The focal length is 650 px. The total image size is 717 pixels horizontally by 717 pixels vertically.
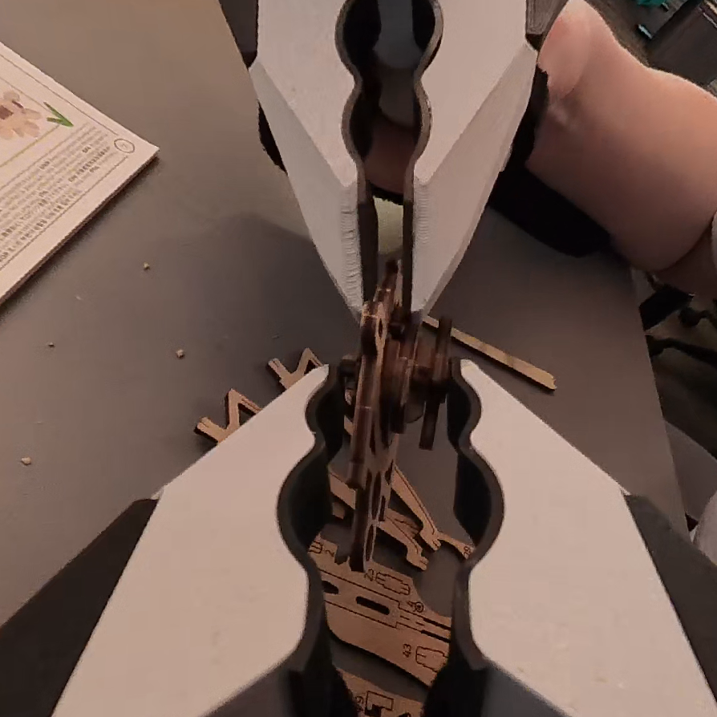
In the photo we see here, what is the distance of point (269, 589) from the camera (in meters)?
0.08

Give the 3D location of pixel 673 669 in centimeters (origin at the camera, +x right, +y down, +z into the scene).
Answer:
(3.4, 3.4, 6.4)

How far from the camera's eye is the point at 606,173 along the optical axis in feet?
1.15

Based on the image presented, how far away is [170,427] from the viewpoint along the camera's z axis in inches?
7.15

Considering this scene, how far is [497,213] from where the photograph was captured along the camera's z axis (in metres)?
0.35

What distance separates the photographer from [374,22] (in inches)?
6.64

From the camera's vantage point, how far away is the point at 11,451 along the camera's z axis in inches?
6.16

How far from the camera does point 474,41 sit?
0.478 ft

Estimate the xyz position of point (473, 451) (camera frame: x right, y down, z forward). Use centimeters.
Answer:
(1.9, 1.6, 10.1)

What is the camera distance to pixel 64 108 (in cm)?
22.6

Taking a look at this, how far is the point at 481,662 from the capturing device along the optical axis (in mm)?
67
